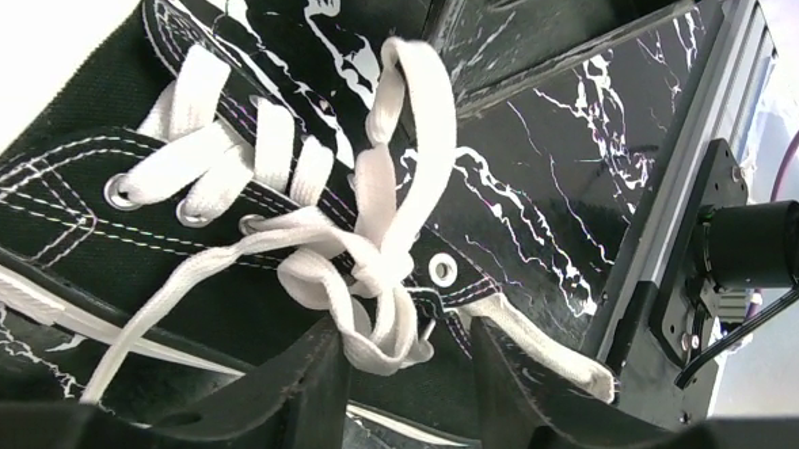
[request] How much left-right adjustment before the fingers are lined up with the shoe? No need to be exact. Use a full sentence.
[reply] The side offset from the fingertips to the shoe works out to 3 inches left.
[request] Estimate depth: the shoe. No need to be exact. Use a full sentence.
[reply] Along the camera's viewing axis, the shoe is 5 inches out.
